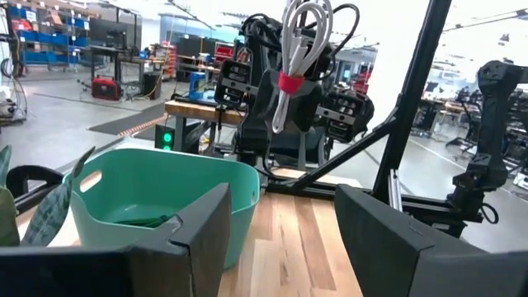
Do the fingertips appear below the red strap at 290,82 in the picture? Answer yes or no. Yes
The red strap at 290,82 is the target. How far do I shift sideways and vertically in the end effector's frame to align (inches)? 0.7 right; 1.0 up
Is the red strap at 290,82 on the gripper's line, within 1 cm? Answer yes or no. No
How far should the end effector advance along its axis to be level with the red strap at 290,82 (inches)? 8.2
